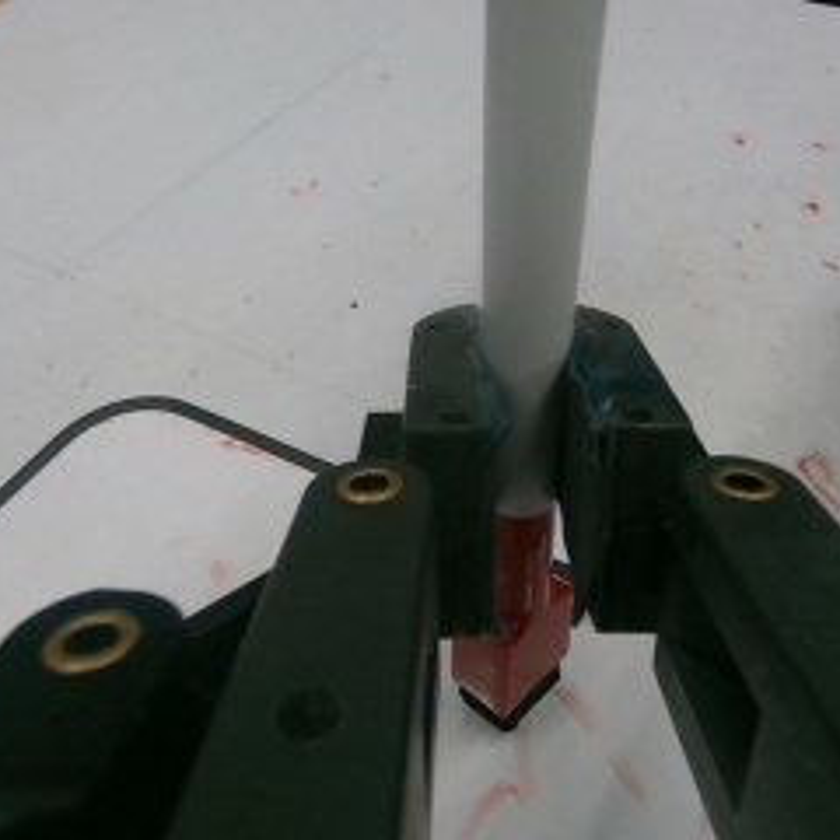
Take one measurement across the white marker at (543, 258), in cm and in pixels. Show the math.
Physical size ≈ 1.1 cm
Edges: (486, 257), (580, 259)
Size in the image = √((580 - 486)² + (259 - 257)²) = 94 px
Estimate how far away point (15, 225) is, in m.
0.21
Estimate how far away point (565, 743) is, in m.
0.12
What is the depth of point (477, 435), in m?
0.08
